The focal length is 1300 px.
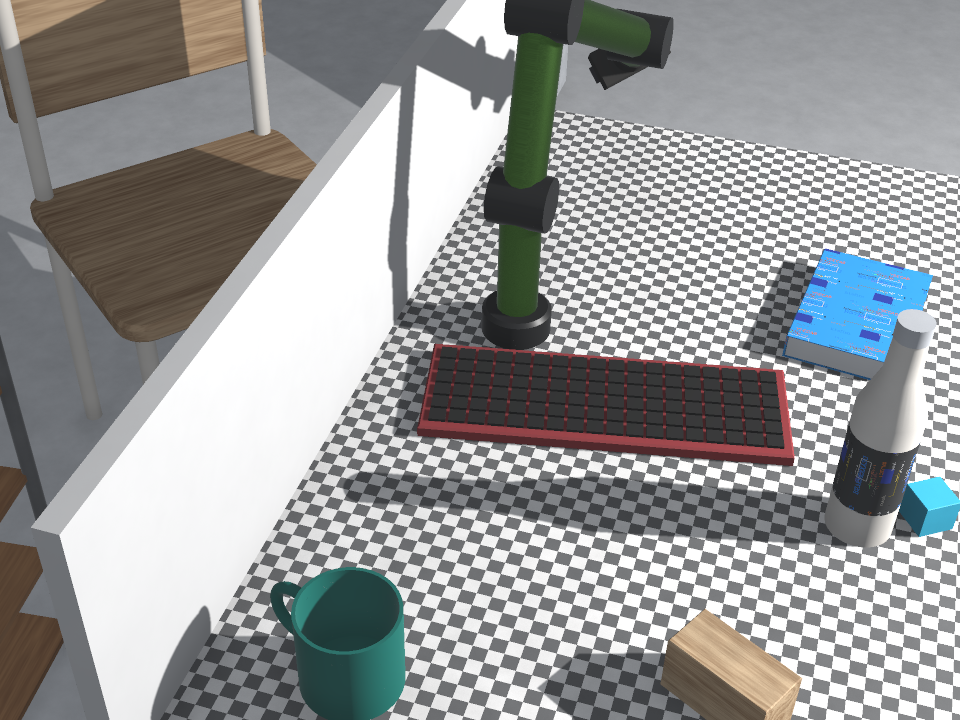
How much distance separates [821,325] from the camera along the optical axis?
1.359 meters

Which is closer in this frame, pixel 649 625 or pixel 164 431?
pixel 164 431

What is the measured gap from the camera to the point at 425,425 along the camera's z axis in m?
1.248

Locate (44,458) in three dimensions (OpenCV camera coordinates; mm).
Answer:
(-752, 170, 2248)

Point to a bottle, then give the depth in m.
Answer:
(882, 439), 1.076 m

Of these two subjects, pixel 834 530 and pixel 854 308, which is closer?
pixel 834 530

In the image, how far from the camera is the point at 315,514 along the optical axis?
1174 millimetres

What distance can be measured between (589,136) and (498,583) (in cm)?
77.7

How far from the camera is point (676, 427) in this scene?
49.13 inches

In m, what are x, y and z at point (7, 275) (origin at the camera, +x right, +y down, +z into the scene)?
(-0.964, -0.172, 2.659)

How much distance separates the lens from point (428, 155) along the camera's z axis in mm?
1389

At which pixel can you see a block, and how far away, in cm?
[929, 506], 114.7 cm

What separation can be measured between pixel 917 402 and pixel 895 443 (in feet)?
0.129

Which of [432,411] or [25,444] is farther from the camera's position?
[25,444]

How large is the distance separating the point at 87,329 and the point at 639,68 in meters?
1.419

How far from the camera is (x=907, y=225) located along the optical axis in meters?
1.558

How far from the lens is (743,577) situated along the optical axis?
1.126m

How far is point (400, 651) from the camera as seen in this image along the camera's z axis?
3.262 ft

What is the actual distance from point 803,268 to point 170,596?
83.7 cm
